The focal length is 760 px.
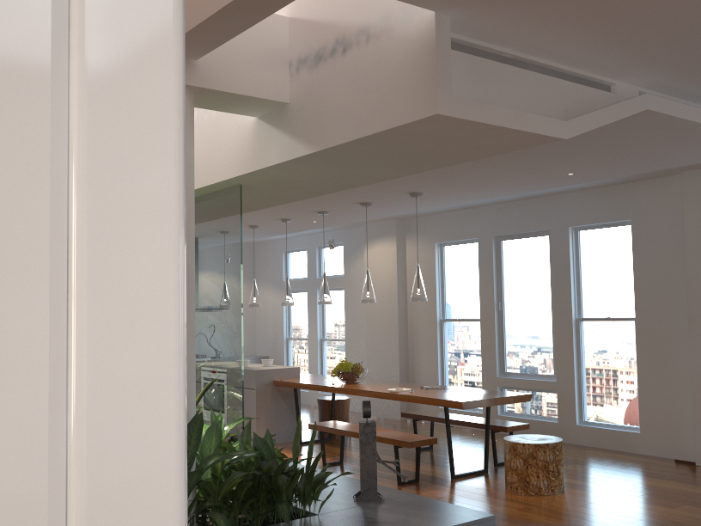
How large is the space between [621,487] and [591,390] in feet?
6.75

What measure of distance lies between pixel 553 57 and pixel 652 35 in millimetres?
471

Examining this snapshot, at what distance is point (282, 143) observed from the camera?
4160mm

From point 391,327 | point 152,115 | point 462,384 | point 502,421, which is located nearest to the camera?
point 152,115

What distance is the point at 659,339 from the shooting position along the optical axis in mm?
7490

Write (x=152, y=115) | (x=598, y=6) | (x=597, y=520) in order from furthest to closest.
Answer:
1. (x=597, y=520)
2. (x=598, y=6)
3. (x=152, y=115)

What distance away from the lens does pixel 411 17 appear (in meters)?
3.36

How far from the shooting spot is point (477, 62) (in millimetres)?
3586

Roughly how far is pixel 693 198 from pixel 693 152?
73.3 inches

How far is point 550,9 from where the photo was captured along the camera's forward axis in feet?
10.7

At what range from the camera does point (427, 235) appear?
10.1 metres

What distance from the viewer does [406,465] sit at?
7194 mm

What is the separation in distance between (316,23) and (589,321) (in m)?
5.39

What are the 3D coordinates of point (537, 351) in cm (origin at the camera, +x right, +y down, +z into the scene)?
(212, 100, 873)

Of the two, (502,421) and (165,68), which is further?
(502,421)

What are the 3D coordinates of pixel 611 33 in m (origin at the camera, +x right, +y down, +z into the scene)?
(1.21, -1.06, 3.56)

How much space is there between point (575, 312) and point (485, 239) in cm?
149

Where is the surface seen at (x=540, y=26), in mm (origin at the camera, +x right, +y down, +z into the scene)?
(853, -1062, 3444)

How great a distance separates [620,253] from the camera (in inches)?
314

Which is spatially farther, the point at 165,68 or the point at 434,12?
the point at 434,12

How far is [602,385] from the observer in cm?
805

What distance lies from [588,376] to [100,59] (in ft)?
27.9

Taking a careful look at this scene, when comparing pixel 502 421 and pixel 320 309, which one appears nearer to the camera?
pixel 502 421
